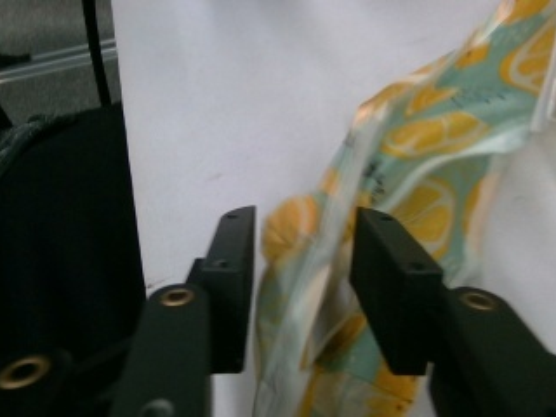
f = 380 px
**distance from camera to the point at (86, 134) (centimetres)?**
22.2 centimetres, roughly.

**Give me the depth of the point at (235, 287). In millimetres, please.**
Somewhere near 69 millimetres.

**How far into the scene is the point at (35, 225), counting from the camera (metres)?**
0.195 metres.

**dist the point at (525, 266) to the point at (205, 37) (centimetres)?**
approx 16.1 centimetres

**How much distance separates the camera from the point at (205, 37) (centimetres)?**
Close to 17.8 centimetres.

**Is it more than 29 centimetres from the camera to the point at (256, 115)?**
no

